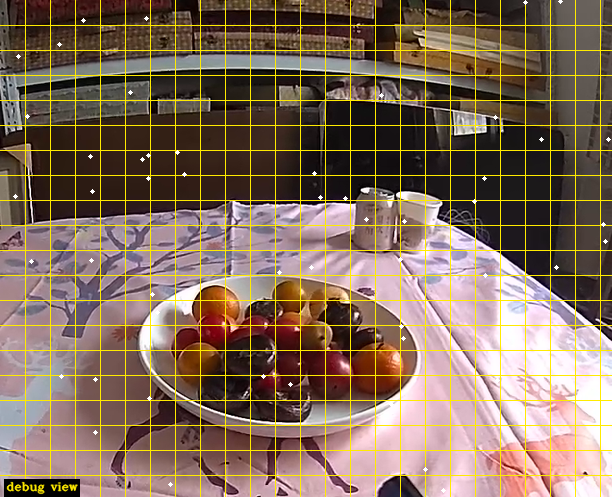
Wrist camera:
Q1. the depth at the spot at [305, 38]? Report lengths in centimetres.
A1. 144.4 cm

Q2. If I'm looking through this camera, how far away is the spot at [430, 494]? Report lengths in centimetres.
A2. 31.5 cm

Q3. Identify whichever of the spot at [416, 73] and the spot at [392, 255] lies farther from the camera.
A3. the spot at [416, 73]

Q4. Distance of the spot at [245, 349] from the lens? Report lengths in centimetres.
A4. 38.1 cm

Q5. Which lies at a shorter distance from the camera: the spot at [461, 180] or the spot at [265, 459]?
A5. the spot at [265, 459]

